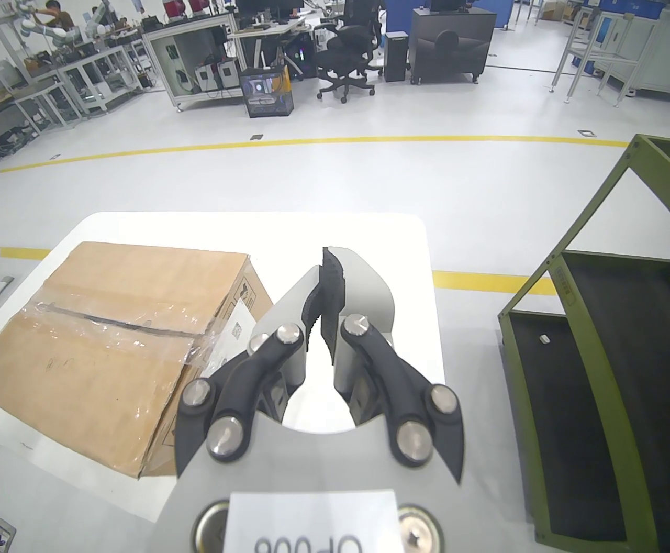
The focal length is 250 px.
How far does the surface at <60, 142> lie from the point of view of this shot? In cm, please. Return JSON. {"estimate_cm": 260.7}
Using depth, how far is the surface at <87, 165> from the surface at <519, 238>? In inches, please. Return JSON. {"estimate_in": 130.4}
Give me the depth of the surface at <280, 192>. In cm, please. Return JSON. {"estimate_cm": 160.2}
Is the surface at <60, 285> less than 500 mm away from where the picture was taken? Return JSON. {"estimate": true}
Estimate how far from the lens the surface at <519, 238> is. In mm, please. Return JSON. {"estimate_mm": 1168}
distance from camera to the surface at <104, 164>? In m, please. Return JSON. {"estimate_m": 2.096}
